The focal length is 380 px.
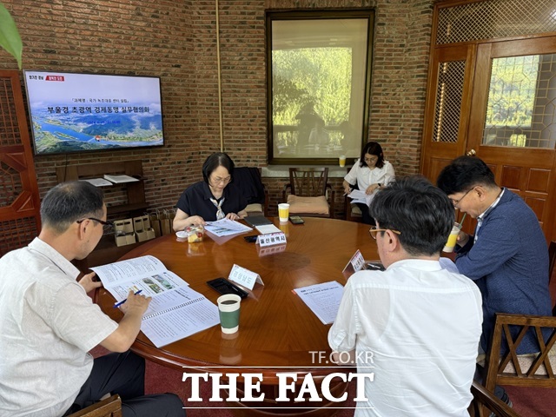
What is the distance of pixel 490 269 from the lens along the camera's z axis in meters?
1.52

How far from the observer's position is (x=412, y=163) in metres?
4.74

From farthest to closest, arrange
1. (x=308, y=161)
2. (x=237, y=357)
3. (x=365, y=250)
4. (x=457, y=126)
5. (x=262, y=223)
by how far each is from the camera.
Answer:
1. (x=308, y=161)
2. (x=457, y=126)
3. (x=262, y=223)
4. (x=365, y=250)
5. (x=237, y=357)

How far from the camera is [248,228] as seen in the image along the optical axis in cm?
244

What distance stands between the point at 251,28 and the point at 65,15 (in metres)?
2.01

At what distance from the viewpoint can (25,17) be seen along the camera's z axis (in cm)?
360

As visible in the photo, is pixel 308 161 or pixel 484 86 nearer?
pixel 484 86

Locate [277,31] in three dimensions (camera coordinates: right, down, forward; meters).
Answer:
(-0.01, -2.24, 4.78)

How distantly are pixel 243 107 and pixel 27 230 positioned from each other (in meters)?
2.80

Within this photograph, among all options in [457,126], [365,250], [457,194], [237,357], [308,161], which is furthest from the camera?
[308,161]

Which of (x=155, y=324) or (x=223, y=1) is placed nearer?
(x=155, y=324)

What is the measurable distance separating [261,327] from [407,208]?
655 mm

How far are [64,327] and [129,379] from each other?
0.65 meters

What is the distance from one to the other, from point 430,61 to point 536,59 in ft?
3.51

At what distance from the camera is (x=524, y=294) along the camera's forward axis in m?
1.53

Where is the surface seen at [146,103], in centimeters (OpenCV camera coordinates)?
(-150, -120, 430)

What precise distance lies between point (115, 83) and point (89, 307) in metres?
3.56

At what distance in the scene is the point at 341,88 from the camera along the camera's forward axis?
495 cm

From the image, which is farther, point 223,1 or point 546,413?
point 223,1

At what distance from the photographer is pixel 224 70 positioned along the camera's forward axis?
4.76m

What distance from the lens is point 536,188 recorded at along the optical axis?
3900 mm

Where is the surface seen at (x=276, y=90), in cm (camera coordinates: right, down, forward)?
(-2, -155, 497)

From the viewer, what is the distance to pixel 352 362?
1.12 metres
